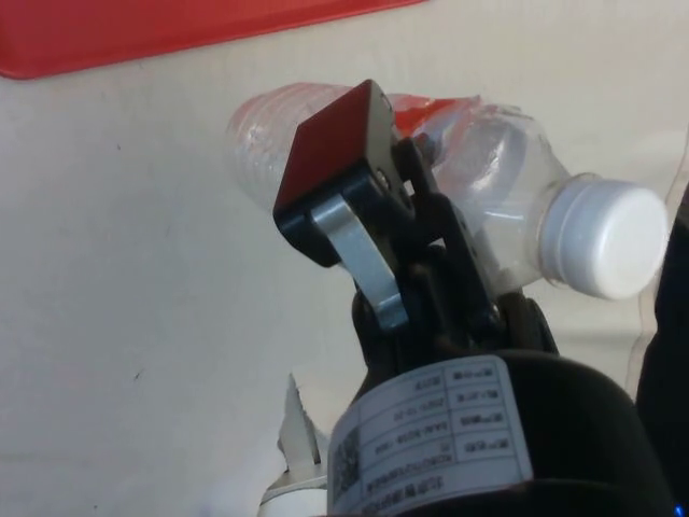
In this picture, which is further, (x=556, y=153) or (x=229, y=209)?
(x=556, y=153)

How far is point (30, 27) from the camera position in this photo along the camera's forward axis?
0.453 meters

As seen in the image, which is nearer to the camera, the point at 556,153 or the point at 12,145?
the point at 12,145

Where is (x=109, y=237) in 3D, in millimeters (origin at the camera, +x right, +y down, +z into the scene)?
(-203, -28, 562)

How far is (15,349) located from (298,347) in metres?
0.266

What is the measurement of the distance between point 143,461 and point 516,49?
1.871 ft

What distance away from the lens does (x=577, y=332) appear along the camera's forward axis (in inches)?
29.45

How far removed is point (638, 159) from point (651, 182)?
0.033 metres

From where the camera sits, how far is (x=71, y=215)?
21.38 inches

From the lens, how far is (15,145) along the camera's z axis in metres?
0.500

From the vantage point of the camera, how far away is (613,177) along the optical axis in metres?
0.636

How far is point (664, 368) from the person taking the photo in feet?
2.539

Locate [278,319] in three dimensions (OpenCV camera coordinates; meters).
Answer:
(-0.068, 0.049, 0.655)

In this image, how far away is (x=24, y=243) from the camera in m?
0.549

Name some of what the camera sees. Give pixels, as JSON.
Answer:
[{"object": "bottle", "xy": [486, 205]}]

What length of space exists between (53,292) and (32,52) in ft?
0.702

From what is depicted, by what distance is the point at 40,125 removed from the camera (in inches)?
19.50

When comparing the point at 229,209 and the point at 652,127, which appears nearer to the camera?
the point at 229,209
